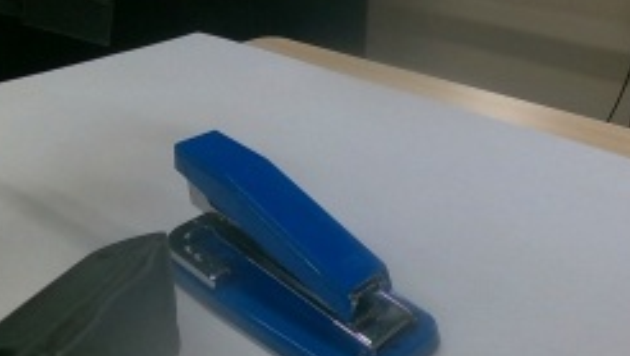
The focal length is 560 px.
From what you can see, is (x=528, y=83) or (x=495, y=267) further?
(x=528, y=83)

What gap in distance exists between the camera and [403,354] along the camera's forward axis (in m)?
0.200

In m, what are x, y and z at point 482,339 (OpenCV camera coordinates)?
(0.069, 0.066, 0.217)

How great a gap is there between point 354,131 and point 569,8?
3.930ft

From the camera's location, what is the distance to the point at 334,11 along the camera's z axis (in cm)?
130.0

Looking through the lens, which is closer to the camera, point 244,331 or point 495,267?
point 244,331

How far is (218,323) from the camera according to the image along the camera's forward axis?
0.771 feet

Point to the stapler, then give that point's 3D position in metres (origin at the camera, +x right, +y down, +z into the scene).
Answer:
[288, 257], at (-0.010, 0.031, 0.214)

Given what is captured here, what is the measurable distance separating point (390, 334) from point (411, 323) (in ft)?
0.037

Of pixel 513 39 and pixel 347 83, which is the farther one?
pixel 513 39

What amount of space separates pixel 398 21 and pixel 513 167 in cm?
144.8

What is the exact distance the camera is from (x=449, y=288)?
24.6 centimetres

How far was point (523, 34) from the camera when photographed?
4.789 feet

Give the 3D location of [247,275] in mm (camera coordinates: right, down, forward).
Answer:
(-28, 42, 241)

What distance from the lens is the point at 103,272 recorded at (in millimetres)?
79

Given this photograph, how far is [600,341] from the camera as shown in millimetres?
210

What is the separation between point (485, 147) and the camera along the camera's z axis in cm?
36.9

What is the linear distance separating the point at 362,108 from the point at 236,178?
22.2 centimetres
